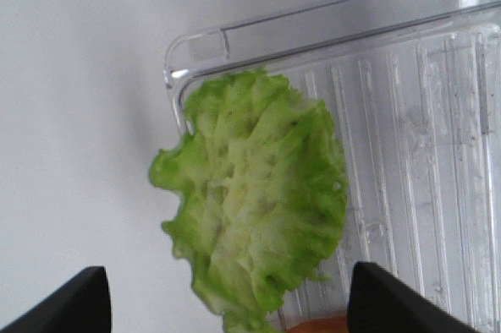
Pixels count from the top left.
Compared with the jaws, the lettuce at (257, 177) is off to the right.
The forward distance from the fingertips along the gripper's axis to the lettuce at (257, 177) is 0.051m.
